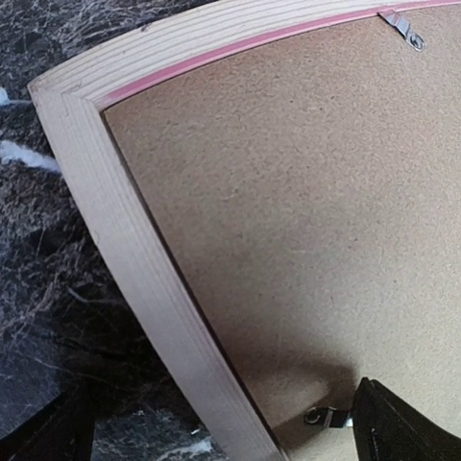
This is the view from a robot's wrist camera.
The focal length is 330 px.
Sideways move to line up with the small metal clip located at (394, 18), please.
=> Right 2.7 in
how far till the fingertips are even with the small metal clip located at (394, 18)
=> Approximately 2.5 in
